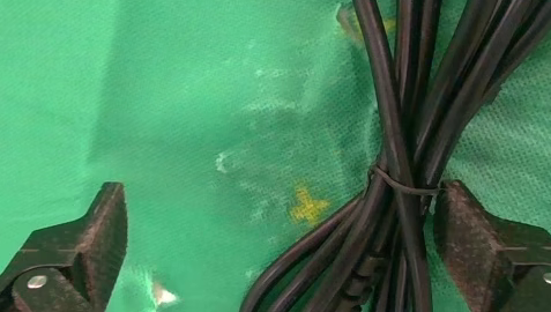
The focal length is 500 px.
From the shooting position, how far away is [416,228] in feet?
0.48

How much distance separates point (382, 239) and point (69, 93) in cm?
11.4

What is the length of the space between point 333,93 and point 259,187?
4.0cm

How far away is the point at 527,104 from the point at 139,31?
11.9 centimetres

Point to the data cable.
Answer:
(389,227)

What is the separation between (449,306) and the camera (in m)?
0.17

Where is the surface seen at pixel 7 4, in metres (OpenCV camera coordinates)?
(-0.091, -0.052, 0.168)

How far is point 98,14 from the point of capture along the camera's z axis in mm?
160

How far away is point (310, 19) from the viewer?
0.500 feet

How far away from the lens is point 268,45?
0.15 m

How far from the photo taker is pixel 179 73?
161 mm

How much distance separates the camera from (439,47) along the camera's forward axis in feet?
0.50

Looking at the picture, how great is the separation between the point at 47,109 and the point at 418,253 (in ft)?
0.43

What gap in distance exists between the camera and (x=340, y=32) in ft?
0.50

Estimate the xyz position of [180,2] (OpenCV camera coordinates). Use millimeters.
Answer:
(-30, -48, 157)
